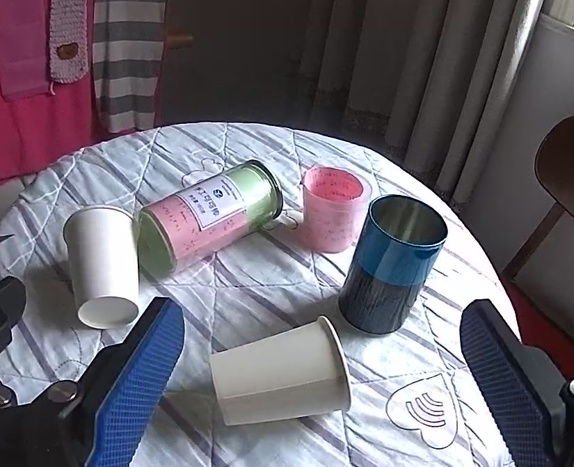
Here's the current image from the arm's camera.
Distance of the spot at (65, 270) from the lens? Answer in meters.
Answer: ~0.370 m
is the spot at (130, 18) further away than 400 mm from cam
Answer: yes
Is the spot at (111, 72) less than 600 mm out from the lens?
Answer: no
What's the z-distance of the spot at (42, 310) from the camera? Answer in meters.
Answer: ~0.332 m
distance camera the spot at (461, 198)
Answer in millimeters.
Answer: ~954 mm
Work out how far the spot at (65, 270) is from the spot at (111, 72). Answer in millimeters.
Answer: ~835 mm
